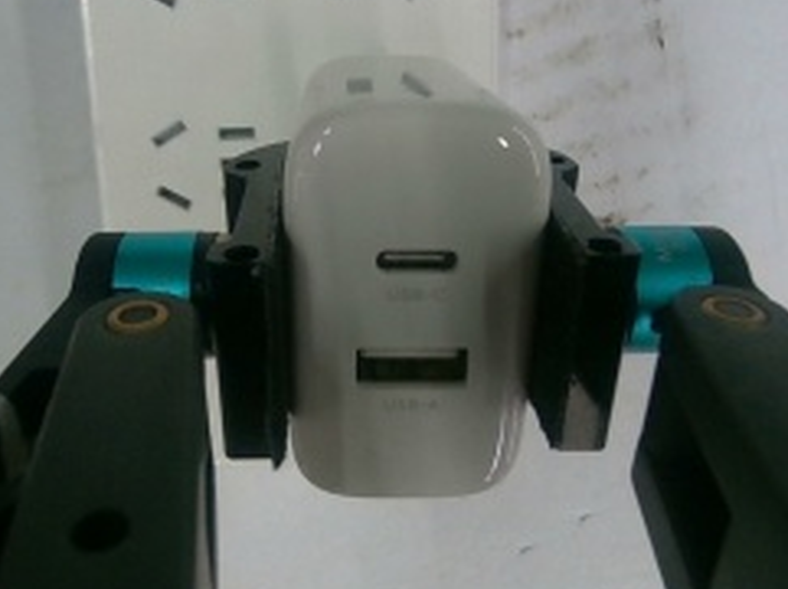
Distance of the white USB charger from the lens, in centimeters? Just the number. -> 9.0
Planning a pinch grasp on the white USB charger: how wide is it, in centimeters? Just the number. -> 3.0
